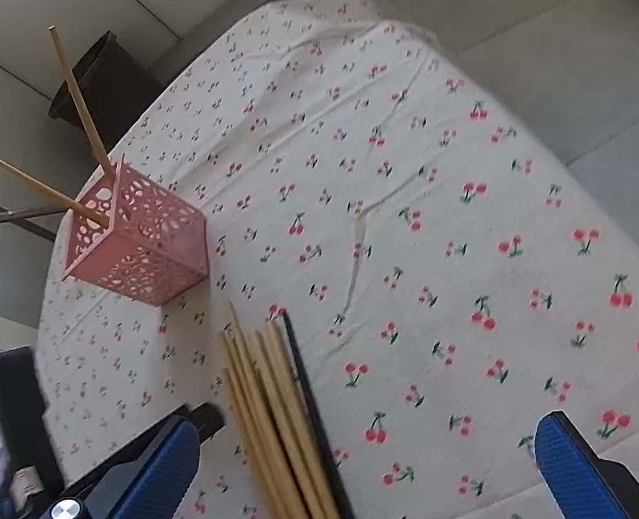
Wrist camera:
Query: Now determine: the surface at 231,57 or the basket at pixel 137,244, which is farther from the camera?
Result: the surface at 231,57
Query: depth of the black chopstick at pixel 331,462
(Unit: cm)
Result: Around 22.7 cm.
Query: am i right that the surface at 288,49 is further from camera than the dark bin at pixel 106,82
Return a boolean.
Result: False
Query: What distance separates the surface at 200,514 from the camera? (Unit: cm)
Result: Maybe 26.3 cm.
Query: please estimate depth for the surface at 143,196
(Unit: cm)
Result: 31.0 cm from the camera.
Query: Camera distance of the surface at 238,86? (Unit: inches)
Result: I'd estimate 16.8 in.
